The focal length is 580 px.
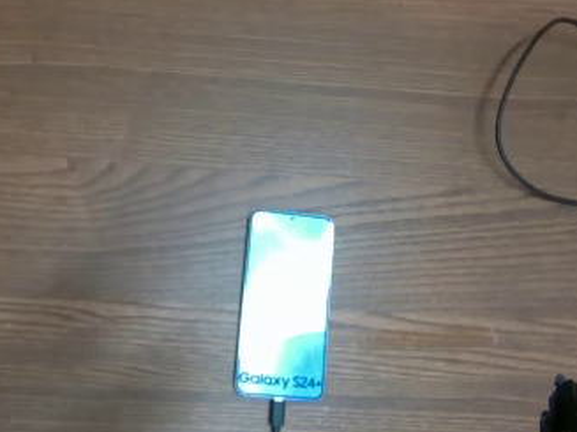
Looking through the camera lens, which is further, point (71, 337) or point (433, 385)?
point (433, 385)

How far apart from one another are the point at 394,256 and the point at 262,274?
0.12 metres

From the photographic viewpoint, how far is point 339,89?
55.5cm

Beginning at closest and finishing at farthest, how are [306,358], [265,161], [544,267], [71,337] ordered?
[71,337] < [306,358] < [265,161] < [544,267]

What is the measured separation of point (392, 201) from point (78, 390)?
321mm

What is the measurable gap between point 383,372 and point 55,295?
0.948 ft

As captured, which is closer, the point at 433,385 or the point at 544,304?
the point at 433,385

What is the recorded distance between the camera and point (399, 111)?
22.18 inches

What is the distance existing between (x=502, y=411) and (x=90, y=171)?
1.380ft

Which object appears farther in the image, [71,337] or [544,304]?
[544,304]

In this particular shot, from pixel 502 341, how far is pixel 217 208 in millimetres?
284

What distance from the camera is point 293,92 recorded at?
544 millimetres

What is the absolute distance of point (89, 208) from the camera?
48.2 cm

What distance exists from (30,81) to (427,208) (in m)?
0.38

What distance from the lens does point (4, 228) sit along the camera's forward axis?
0.46 metres

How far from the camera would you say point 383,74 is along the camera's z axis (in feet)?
1.86

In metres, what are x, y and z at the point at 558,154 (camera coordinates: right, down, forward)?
(0.266, -0.061, 0.591)

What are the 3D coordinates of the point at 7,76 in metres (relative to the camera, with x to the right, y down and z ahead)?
(-0.250, -0.124, 0.489)

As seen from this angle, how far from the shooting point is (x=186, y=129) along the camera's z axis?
1.688 ft

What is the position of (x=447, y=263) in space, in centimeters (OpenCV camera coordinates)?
(14.4, 4.4, 54.3)

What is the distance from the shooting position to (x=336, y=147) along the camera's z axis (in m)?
0.54

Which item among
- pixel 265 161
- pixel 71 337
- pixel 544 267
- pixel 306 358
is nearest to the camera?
pixel 71 337

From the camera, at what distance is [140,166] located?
1.637 ft
